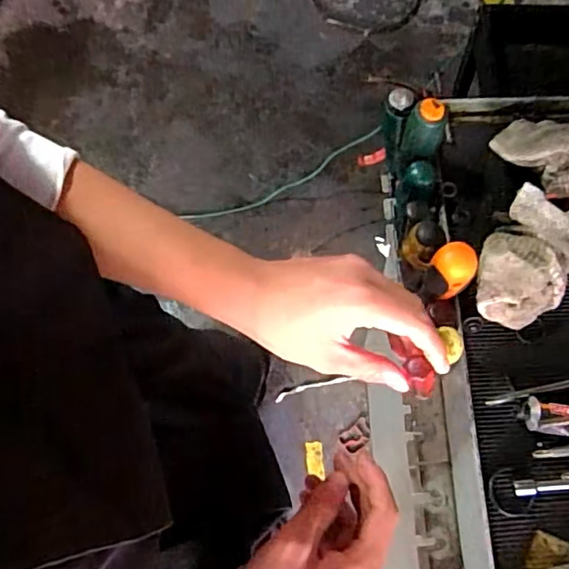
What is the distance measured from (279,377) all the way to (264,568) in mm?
1105

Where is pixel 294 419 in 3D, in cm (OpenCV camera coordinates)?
(2.8, 33.5, 141.4)

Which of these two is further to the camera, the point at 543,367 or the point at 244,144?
the point at 244,144

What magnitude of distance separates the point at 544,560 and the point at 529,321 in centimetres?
17.0

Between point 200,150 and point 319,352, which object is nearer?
point 319,352

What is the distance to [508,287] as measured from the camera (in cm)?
41.9

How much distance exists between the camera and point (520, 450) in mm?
402

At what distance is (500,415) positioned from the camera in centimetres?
41.2

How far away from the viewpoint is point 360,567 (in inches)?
13.11

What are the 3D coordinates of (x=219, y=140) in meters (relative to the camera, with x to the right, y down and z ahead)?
(-0.188, -0.422, 1.745)

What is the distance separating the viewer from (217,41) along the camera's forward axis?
1850 millimetres

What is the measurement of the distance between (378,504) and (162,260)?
0.208 metres

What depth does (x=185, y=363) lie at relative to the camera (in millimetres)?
472

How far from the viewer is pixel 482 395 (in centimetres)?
41.7

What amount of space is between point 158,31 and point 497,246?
171.0 cm

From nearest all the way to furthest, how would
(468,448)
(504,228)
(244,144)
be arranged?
(468,448)
(504,228)
(244,144)

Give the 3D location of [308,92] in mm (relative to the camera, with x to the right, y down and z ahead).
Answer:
(77, -580, 1769)

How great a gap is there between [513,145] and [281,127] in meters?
1.318

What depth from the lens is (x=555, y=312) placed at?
1.471 feet

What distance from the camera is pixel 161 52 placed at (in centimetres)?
183.7

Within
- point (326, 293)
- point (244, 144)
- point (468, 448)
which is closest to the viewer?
point (326, 293)

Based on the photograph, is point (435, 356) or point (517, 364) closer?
point (435, 356)
